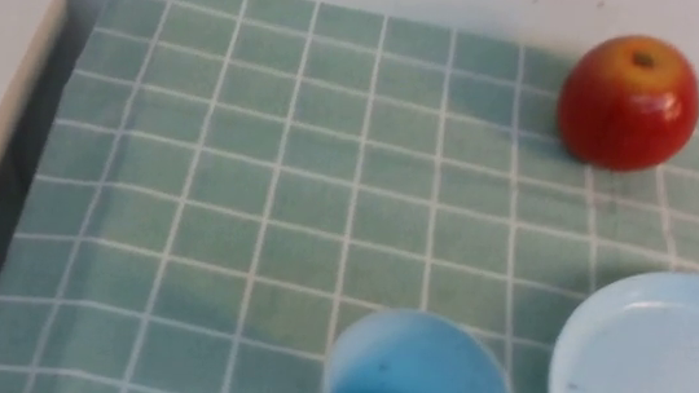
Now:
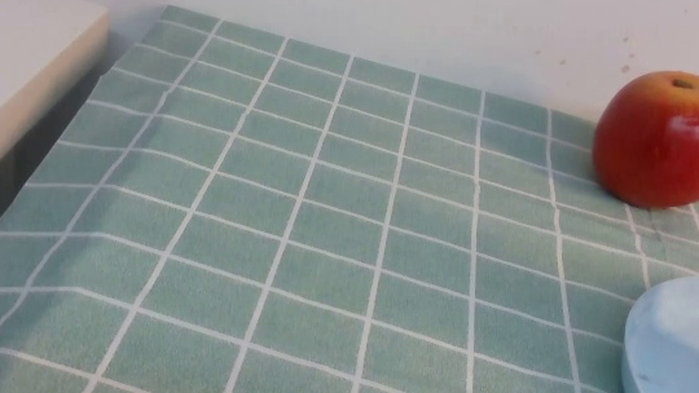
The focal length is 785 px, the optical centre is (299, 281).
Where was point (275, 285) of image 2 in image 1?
[244, 333]
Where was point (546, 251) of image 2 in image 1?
[499, 245]
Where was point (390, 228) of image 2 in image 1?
[350, 242]
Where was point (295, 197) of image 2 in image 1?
[260, 219]
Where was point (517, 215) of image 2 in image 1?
[473, 201]
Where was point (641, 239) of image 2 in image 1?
[595, 214]
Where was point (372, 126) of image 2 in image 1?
[337, 104]
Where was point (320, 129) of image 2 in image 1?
[284, 120]
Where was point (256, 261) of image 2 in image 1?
[227, 309]
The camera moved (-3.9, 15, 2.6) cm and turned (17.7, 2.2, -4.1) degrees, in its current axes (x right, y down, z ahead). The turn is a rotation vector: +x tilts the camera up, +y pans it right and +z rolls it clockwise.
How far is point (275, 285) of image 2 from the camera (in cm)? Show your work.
Match in image 1: (244, 333)
Lens distortion: small
Without the rotation = (244, 333) rotated by (-17.7, -2.2, 4.1) degrees = (195, 585)
Shift in y = 585 − 285 = 300 px
Pixels from centre = 585 − 281 = 304 px
Depth = (focal length × move down − pixels from centre × move ahead) / shift = (785 × 15 − 304 × 2.6) / 300 = (11775 − 790.4) / 300 = 10984.6 / 300 = 36.6 cm
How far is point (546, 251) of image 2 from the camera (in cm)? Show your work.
Match in image 1: (499, 245)
Lens distortion: small
Without the rotation = (499, 245) rotated by (-17.7, -2.2, 4.1) degrees = (467, 505)
Shift in y = 505 − 251 = 254 px
Pixels from centre = 505 − 281 = 224 px
Depth = (focal length × move down − pixels from centre × move ahead) / shift = (785 × 15 − 224 × 2.6) / 254 = (11775 − 582.4) / 254 = 11192.6 / 254 = 44.1 cm
